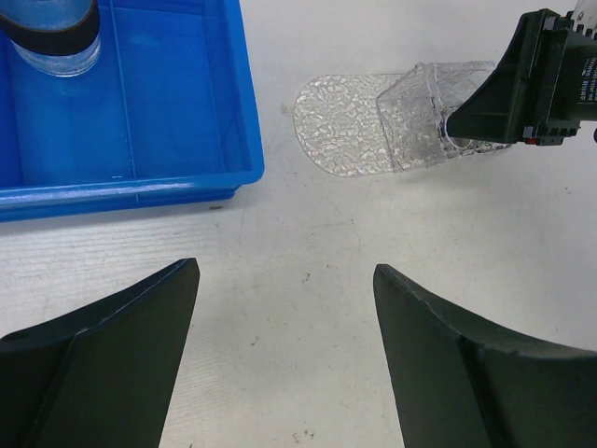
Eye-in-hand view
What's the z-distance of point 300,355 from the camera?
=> ~35.8 cm.
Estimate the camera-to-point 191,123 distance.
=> ~34.3 cm.
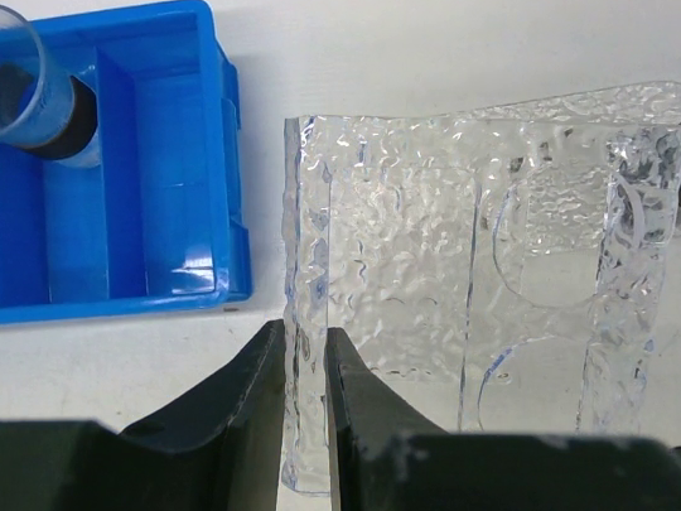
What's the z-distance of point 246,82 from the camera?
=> ~40.2 cm.
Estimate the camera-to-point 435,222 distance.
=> ~12.5 cm.
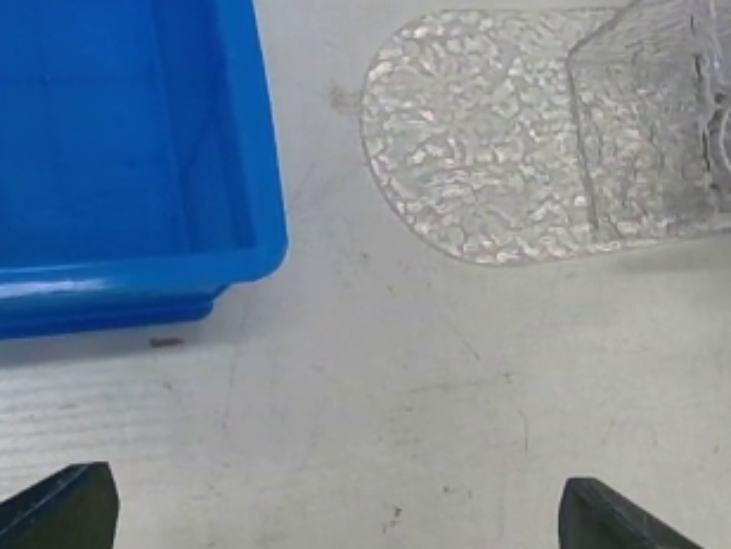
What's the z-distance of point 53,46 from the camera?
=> ~35.8 cm.
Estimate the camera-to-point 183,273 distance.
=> ~27.1 cm.
